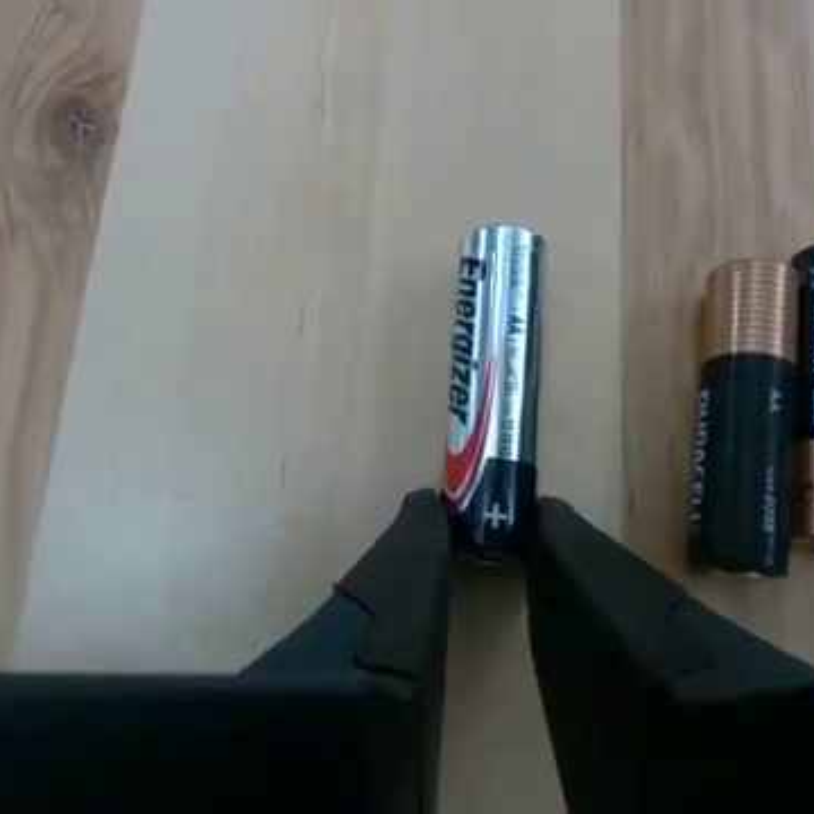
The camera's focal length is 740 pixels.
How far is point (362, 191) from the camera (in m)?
0.119
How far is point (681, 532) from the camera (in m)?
0.113
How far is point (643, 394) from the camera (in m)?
0.117
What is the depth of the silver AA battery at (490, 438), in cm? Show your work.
Physical size ≈ 4.9 cm
Edge pixels: (486, 562), (497, 225)
Apparent size = √((497 - 486)² + (562 - 225)²) = 337 px
Depth = focal length · physical size / apparent size = 740 · 4.9 / 337 = 10.8 cm
